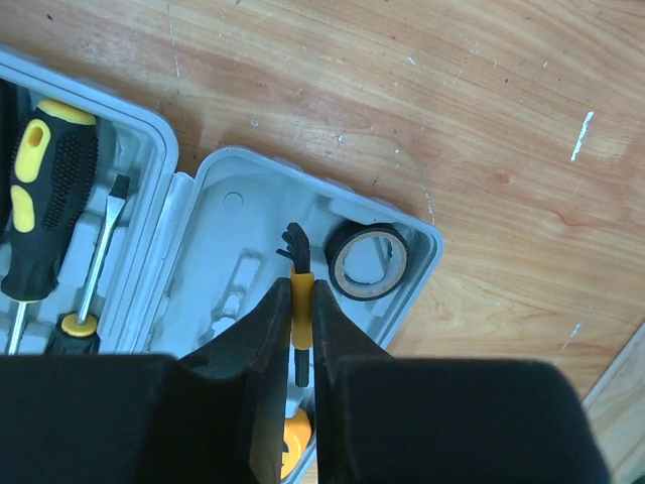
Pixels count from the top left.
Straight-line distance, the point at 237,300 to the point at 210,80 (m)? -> They're about 0.103 meters apart.
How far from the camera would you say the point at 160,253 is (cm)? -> 16.5 centimeters or so.
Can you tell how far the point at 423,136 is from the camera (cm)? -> That's 19.0 centimeters.
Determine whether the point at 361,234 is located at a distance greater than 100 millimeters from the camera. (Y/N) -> Y
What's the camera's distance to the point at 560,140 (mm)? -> Roughly 206 millimeters.
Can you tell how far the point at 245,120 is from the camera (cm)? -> Roughly 17.0 centimeters.
